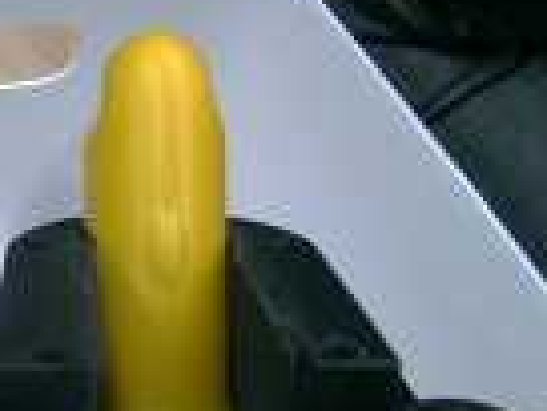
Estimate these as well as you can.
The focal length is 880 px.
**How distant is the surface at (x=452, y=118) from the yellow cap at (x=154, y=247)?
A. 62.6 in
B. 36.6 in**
A

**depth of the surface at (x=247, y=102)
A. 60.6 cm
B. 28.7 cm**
B

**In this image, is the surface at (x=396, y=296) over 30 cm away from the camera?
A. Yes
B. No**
B

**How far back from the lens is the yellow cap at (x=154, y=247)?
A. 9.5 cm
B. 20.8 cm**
A

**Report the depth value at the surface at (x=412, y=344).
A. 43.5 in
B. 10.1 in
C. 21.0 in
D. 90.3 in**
B

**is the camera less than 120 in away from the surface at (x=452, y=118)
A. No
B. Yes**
B

